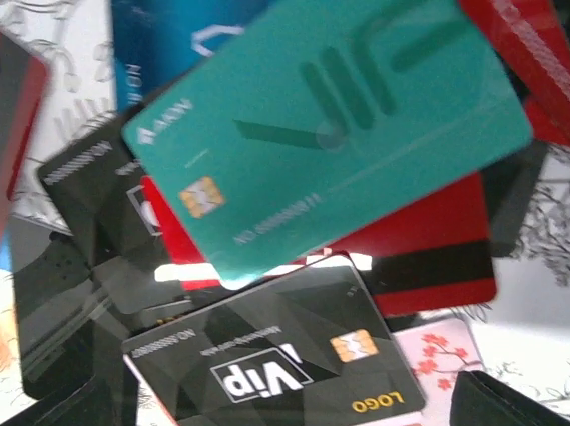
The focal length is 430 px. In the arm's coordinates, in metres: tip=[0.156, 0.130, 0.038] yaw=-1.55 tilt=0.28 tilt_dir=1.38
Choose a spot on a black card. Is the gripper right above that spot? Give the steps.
Black card: pixel (262, 367)
Spot straight below the gripper: (316, 324)
Offset right in the picture ≈ -0.016 m
Offset up in the picture ≈ -0.019 m
Picture right, in the arm's axes = (cos(yaw), sin(yaw)) = (cos(-1.55), sin(-1.55)) = (0.021, -1.000)
Picture up, in the arm's axes = (-sin(yaw), cos(yaw)) = (1.000, 0.021)
Move = offset right · picture right + offset up · picture up = -0.016 · (0.021, -1.000) + (-0.019) · (1.000, 0.021) = (-0.019, 0.016) m
New position = tip + move = (0.156, 0.130) + (-0.019, 0.016) = (0.137, 0.146) m
Length of the move = √((-0.019)² + 0.016²) = 0.025 m
Lined up (within 0.02 m)? 0.025 ≥ 0.02, so no
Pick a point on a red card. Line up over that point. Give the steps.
Red card: pixel (425, 244)
Spot straight below the gripper: (316, 324)
Offset right in the picture ≈ 0.028 m
Offset up in the picture ≈ 0.026 m
Picture right, in the arm's axes = (cos(yaw), sin(yaw)) = (cos(-1.55), sin(-1.55)) = (0.021, -1.000)
Picture up, in the arm's axes = (-sin(yaw), cos(yaw)) = (1.000, 0.021)
Move = offset right · picture right + offset up · picture up = 0.028 · (0.021, -1.000) + 0.026 · (1.000, 0.021) = (0.027, -0.027) m
New position = tip + move = (0.156, 0.130) + (0.027, -0.027) = (0.183, 0.103) m
Length of the move = √(0.027² + (-0.027)²) = 0.038 m
Lined up to begin with (within 0.02 m)? 0.038 ≥ 0.02, so no
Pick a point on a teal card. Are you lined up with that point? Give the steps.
Teal card: pixel (352, 105)
Spot straight below the gripper: (316, 324)
Offset right in the picture ≈ 0.008 m
Offset up in the picture ≈ 0.059 m
Picture right, in the arm's axes = (cos(yaw), sin(yaw)) = (cos(-1.55), sin(-1.55)) = (0.021, -1.000)
Picture up, in the arm's axes = (-sin(yaw), cos(yaw)) = (1.000, 0.021)
Move = offset right · picture right + offset up · picture up = 0.008 · (0.021, -1.000) + 0.059 · (1.000, 0.021) = (0.059, -0.007) m
New position = tip + move = (0.156, 0.130) + (0.059, -0.007) = (0.215, 0.123) m
Length of the move = √(0.059² + (-0.007)²) = 0.059 m
Lined up (within 0.02 m)? 0.059 ≥ 0.02, so no
